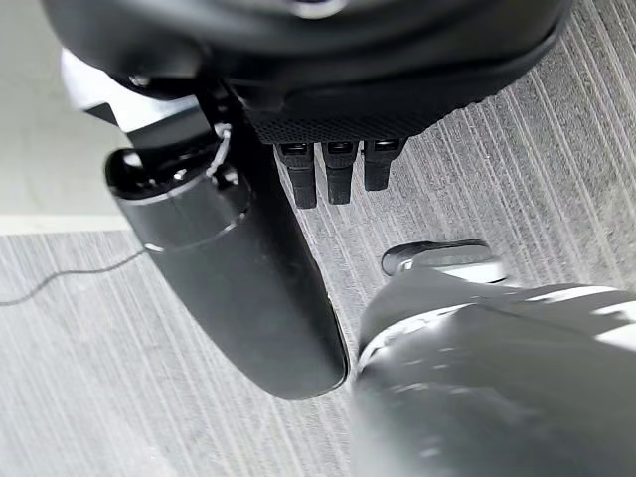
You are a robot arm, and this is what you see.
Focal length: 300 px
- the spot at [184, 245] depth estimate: 0.064 m
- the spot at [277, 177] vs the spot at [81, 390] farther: The spot at [81, 390]
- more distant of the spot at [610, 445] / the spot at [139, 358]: The spot at [139, 358]
